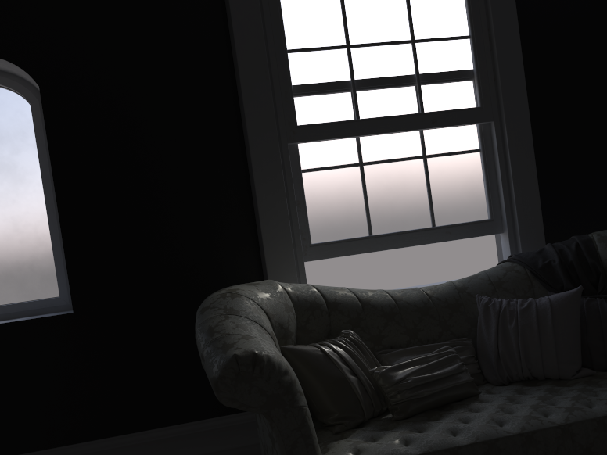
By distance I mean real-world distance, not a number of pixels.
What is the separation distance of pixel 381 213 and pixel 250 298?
145 centimetres

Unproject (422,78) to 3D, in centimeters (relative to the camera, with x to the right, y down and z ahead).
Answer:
(75, -93, 444)

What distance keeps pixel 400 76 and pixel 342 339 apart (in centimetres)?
186

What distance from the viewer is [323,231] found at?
430 cm

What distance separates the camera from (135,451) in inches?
156

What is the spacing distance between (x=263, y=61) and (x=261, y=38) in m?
0.13

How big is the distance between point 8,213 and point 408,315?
2.49m

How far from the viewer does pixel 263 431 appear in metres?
2.78

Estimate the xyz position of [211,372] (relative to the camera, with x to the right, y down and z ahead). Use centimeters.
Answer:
(-34, 54, 256)

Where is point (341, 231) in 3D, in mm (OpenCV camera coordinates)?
(236, 28, 4325)

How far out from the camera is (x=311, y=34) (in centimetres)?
429

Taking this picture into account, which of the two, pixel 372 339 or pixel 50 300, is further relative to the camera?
pixel 50 300

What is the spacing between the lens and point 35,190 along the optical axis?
14.0ft

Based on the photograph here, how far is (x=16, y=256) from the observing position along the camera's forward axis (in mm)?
4217

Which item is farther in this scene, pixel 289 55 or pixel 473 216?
pixel 473 216

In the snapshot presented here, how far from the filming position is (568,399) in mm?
3064

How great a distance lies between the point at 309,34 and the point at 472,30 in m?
1.07

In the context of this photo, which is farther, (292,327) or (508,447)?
(292,327)

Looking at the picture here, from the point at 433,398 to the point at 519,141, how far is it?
207cm

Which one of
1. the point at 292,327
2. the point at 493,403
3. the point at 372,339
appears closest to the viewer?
the point at 493,403

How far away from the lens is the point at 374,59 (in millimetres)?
4373

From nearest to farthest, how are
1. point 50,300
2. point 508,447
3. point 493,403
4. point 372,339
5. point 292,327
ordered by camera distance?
point 508,447 < point 493,403 < point 292,327 < point 372,339 < point 50,300

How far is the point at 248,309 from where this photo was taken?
3067 mm
